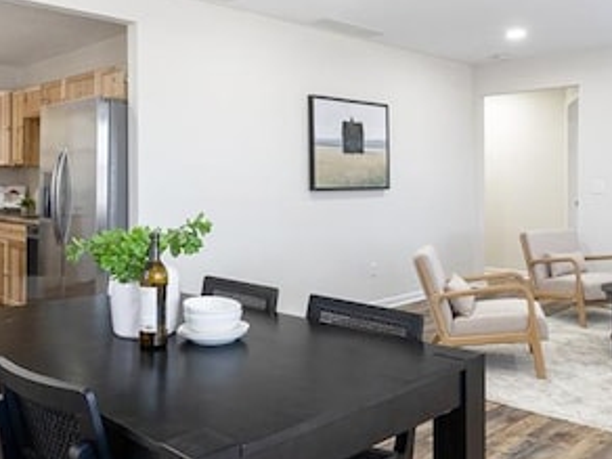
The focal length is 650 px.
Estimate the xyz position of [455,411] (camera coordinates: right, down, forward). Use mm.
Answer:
(381, 461, 1707)

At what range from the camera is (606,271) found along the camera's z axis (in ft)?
21.3

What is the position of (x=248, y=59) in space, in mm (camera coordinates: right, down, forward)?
(-459, -1347, 5007)

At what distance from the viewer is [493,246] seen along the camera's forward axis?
8.87 metres

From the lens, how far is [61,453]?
4.51 ft

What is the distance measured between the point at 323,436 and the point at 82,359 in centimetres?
75

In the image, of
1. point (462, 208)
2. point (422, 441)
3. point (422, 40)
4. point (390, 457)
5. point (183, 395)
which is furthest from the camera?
point (462, 208)

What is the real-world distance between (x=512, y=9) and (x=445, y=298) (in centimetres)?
247

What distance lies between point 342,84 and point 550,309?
289 cm

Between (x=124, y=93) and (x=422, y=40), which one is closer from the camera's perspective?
(x=124, y=93)

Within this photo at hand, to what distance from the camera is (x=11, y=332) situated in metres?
2.04

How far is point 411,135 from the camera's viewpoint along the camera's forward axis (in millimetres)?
6649

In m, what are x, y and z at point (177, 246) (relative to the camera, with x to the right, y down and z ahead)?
(-0.39, 0.05, 1.93)

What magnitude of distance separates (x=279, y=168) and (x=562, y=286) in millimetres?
2610

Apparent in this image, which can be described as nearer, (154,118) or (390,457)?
(390,457)

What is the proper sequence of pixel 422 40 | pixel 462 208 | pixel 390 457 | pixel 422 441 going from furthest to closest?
1. pixel 462 208
2. pixel 422 40
3. pixel 422 441
4. pixel 390 457

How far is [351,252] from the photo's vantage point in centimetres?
601

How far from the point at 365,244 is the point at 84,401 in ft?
16.5

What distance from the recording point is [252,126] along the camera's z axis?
505 centimetres

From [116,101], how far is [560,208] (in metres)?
6.07

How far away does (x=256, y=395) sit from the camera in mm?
1474

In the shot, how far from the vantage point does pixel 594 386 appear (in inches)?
159

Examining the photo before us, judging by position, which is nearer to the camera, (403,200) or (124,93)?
(124,93)
